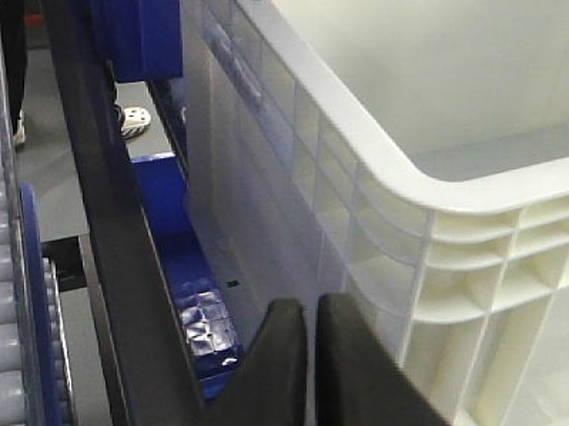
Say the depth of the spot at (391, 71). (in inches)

19.6 inches

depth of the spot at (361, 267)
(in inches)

9.5 inches

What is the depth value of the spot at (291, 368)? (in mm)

96 millimeters

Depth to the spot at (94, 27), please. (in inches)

24.3 inches

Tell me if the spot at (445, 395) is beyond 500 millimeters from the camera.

no

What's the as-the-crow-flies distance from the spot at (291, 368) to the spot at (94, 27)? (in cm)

57.8 centimeters

